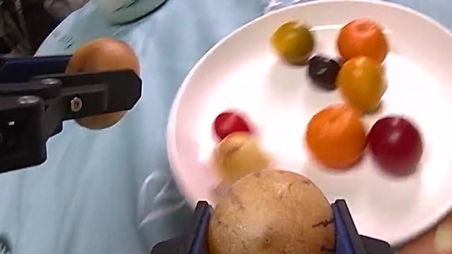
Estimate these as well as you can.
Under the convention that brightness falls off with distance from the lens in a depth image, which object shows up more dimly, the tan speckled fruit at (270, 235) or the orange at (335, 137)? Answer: The orange
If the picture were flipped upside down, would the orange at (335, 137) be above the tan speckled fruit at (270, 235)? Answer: No
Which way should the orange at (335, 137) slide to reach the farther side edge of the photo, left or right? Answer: Left
